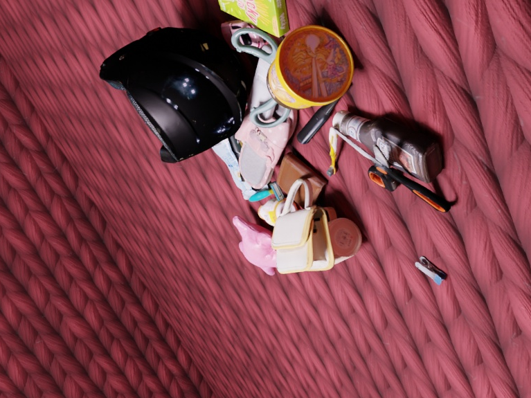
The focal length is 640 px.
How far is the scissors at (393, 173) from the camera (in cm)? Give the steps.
Edge pixels: (336, 128), (433, 208)
Actual span across the view ~ 18.8 cm
Apparent span = sqrt((433 - 336)**2 + (208 - 128)**2) = 126 px
Distance from the camera = focal length * actual span / apparent span = 640 * 18.8 / 126 = 95.5 cm
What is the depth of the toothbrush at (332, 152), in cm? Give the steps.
Edge pixels: (334, 128), (332, 175)
Actual span across the view ~ 8.1 cm
Apparent span = sqrt((334 - 332)**2 + (175 - 128)**2) = 47 px
Distance from the camera = focal length * actual span / apparent span = 640 * 8.1 / 47 = 110.3 cm
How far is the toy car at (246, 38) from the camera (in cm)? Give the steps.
Edge pixels: (223, 36), (267, 43)
Actual span across the view ~ 7.9 cm
Apparent span = sqrt((267 - 223)**2 + (43 - 36)**2) = 45 px
Distance from the camera = focal length * actual span / apparent span = 640 * 7.9 / 45 = 112.4 cm
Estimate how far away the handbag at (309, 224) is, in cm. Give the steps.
Edge pixels: (298, 178), (313, 271)
Actual span across the view ~ 18.1 cm
Apparent span = sqrt((313 - 298)**2 + (271 - 178)**2) = 94 px
Distance from the camera = focal length * actual span / apparent span = 640 * 18.1 / 94 = 123.2 cm
